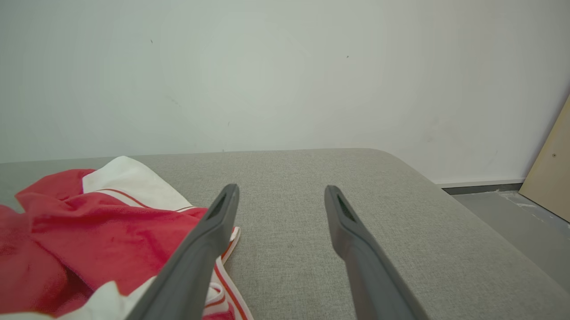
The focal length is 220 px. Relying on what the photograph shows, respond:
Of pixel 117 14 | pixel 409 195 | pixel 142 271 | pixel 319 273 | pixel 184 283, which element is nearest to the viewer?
pixel 184 283

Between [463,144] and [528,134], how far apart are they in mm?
330

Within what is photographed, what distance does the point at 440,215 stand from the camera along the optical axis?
11.81 inches

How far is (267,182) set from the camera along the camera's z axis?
0.346 meters

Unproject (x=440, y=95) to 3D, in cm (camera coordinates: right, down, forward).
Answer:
(56.2, -22.9, 76.7)

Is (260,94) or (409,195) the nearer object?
(409,195)

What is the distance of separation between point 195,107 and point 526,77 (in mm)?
1210

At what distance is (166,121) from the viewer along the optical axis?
0.687m

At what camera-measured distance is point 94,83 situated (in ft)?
2.026

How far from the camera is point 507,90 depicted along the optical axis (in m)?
0.792

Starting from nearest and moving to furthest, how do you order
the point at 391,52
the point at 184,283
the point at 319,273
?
the point at 184,283 < the point at 319,273 < the point at 391,52

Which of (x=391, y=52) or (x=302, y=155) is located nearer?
(x=302, y=155)

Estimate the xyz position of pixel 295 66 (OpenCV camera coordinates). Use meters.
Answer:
(0.037, -0.281, 0.663)

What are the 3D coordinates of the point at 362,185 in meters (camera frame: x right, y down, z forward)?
(0.128, 0.043, 0.354)

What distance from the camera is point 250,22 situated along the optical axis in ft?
1.975

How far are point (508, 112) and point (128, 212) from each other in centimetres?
124.9

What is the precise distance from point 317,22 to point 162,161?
0.555 meters

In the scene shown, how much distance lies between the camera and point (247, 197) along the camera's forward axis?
0.307m

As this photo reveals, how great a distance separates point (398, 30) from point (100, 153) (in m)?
1.021

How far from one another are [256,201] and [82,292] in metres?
0.189

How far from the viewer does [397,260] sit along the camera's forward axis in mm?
228

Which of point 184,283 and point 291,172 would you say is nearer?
point 184,283

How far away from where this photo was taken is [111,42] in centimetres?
57.9
